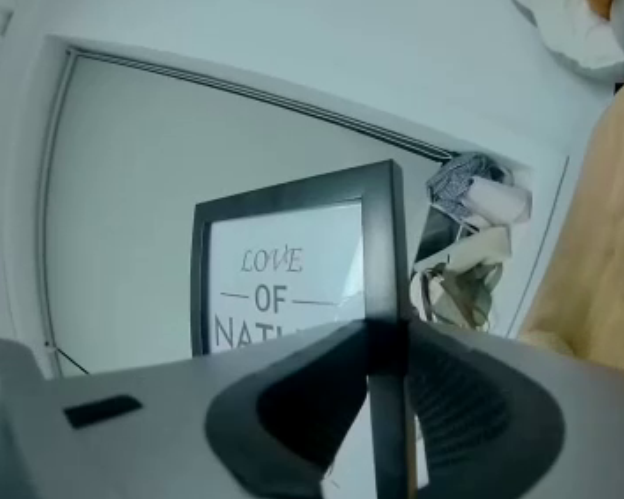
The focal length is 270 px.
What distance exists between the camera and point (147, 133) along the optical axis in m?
1.017

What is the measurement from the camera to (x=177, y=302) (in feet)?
3.811

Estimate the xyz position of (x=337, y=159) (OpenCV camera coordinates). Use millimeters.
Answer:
(86, -331, 947)

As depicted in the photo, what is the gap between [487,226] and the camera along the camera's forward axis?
77.7cm

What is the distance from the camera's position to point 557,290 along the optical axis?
432 millimetres

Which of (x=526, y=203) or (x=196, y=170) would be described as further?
(x=196, y=170)

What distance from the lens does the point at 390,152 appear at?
0.924 metres

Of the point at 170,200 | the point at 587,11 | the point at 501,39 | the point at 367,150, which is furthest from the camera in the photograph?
the point at 170,200

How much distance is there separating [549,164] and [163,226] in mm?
1455

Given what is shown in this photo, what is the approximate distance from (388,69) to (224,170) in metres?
0.698

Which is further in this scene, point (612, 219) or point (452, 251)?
point (452, 251)

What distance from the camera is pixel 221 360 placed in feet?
0.275

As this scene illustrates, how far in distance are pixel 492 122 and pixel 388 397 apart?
0.811 meters

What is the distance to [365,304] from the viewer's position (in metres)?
0.112

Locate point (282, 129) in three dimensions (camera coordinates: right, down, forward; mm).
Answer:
(-124, -438, 944)

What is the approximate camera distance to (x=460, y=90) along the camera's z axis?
58.7 centimetres

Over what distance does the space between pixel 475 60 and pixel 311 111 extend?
1.947 feet

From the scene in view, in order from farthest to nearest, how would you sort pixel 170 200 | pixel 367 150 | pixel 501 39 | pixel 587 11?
pixel 170 200 > pixel 367 150 > pixel 501 39 > pixel 587 11

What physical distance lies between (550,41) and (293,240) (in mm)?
963

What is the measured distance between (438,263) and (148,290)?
1.197 meters

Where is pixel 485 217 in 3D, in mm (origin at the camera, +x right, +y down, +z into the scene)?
(561, -88, 739)

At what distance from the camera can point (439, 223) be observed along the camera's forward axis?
3.762ft

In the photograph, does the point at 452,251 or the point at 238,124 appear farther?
the point at 238,124
